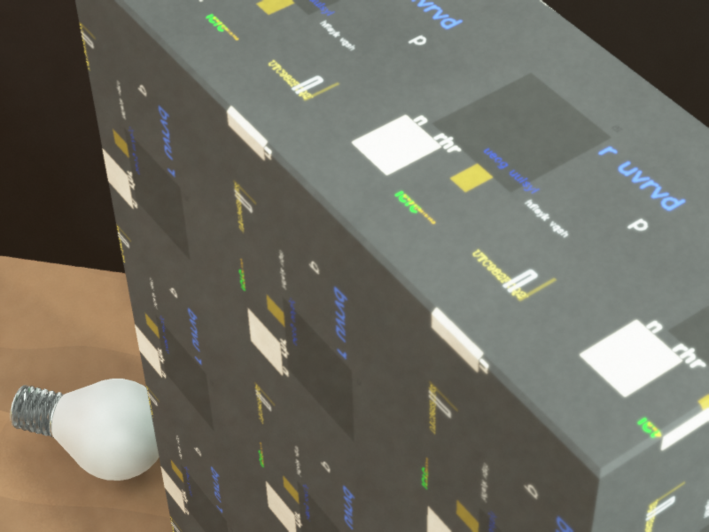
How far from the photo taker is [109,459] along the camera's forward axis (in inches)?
18.48

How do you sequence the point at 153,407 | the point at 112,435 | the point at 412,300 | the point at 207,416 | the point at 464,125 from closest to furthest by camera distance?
the point at 412,300 → the point at 464,125 → the point at 207,416 → the point at 153,407 → the point at 112,435

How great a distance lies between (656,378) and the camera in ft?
0.736

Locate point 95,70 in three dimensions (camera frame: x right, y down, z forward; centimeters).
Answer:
(-5.0, -3.8, 31.3)

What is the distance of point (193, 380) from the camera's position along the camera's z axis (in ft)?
1.156

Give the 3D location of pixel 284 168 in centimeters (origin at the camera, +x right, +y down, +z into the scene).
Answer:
(-1.1, -1.5, 25.6)

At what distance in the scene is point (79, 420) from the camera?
471 millimetres

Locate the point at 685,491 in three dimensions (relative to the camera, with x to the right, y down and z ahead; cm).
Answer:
(4.8, 3.3, 23.5)

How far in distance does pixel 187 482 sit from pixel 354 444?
120 millimetres

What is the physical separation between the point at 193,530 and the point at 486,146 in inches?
7.46

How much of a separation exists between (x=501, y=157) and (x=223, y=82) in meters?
0.049

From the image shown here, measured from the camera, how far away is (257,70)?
0.271 metres

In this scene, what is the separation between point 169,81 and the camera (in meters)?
0.281

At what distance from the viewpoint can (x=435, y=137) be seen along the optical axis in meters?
0.259

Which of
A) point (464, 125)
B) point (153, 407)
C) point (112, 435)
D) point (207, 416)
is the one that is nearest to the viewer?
point (464, 125)

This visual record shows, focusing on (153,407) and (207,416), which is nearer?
(207,416)

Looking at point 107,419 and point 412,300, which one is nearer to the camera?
point 412,300

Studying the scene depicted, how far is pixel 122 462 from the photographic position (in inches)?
18.53

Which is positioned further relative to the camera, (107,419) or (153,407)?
(107,419)

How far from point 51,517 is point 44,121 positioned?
1.830ft

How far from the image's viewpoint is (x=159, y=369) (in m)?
0.372

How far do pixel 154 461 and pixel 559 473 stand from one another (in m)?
0.273

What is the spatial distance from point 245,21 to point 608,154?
0.068 meters
